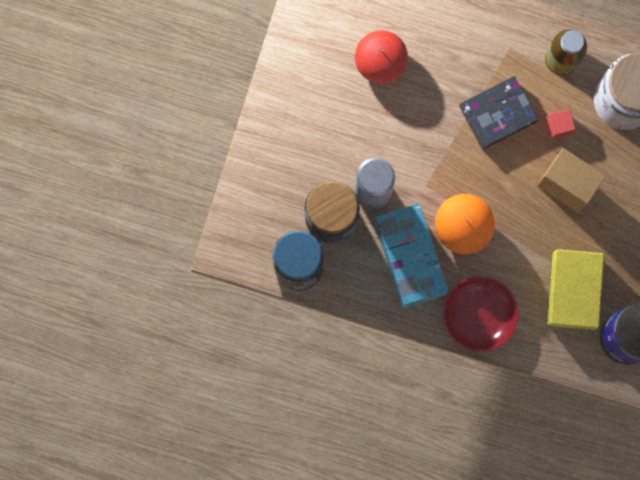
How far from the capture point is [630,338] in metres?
2.462

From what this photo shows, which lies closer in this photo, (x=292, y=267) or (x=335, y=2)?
(x=292, y=267)

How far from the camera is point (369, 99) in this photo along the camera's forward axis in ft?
8.879

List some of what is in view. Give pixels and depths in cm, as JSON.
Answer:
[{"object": "jar", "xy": [331, 212], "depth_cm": 258.3}, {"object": "bowl", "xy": [480, 314], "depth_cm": 266.4}]

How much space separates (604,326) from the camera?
263.7 centimetres

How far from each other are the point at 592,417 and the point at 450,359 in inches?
11.19

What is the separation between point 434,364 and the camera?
3.500m

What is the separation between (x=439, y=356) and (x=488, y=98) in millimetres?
924

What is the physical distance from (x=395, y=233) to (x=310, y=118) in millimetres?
222

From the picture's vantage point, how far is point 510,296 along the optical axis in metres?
2.650

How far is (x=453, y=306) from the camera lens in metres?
2.661

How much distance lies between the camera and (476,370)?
3.498 metres

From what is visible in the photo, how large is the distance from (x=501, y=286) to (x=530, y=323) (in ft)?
0.229

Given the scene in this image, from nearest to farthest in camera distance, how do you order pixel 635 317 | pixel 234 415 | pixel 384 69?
1. pixel 635 317
2. pixel 384 69
3. pixel 234 415

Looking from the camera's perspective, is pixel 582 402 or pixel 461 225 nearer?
pixel 461 225

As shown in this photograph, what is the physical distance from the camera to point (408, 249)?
2613 mm

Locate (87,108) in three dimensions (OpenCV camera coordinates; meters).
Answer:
(-0.441, -0.249, 3.559)

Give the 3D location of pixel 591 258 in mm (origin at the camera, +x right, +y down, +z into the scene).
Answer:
(382, 26, 2639)
